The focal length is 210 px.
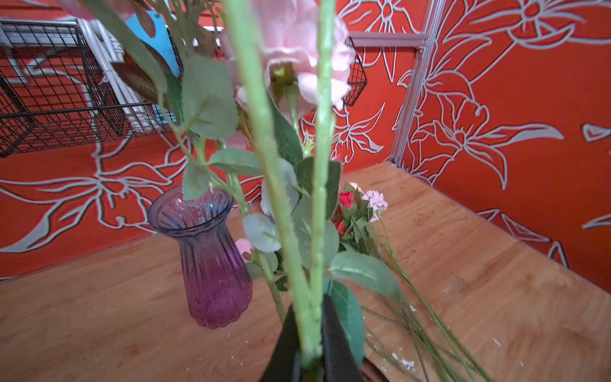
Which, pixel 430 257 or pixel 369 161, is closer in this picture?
pixel 430 257

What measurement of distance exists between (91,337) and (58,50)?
426 mm

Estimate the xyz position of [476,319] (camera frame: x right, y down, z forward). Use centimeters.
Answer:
(29.8, 22.9, 38.6)

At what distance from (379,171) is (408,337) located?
20.67 inches

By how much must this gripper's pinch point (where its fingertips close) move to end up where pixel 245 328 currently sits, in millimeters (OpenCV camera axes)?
(-109, 180, 270)

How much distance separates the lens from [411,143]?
0.835 m

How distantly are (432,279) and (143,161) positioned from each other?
66.3cm

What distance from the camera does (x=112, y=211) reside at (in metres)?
0.479

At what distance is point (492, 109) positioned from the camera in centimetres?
58.9

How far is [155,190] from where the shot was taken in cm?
50.4

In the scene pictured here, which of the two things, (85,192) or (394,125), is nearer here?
(85,192)

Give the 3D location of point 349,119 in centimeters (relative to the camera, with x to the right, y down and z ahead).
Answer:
(12.8, -19.7, 69.8)

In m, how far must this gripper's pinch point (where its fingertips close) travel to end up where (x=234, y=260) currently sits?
0.273

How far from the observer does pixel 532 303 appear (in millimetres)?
412

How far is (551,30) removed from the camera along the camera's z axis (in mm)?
464

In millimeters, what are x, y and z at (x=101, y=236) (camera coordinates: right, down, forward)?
(-478, 112, 489)

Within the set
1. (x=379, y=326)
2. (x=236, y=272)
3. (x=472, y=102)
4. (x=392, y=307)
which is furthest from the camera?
(x=472, y=102)

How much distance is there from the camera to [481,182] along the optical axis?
65.7 cm

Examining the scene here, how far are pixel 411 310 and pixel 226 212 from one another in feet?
1.211

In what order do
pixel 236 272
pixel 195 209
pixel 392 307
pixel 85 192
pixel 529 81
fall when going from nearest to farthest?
pixel 195 209
pixel 236 272
pixel 392 307
pixel 85 192
pixel 529 81

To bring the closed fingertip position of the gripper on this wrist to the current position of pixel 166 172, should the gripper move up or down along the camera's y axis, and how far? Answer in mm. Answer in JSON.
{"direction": "up", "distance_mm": 77}

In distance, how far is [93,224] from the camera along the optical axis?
18.53 inches

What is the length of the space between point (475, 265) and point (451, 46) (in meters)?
0.577

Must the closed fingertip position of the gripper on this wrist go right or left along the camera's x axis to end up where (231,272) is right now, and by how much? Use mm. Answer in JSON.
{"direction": "left", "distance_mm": 121}

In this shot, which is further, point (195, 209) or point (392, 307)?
point (392, 307)

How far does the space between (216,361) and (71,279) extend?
1.155ft

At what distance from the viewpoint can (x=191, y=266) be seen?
300 mm
